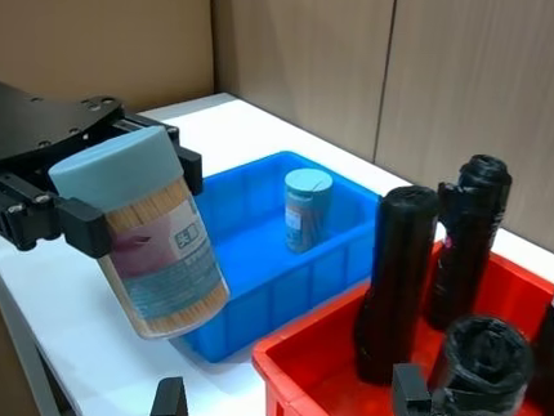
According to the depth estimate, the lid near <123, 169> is one hundred eighty-five millimetres from the camera.
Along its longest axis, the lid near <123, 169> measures forty-five millimetres.
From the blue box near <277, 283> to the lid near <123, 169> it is two hundred fifty-three millimetres.
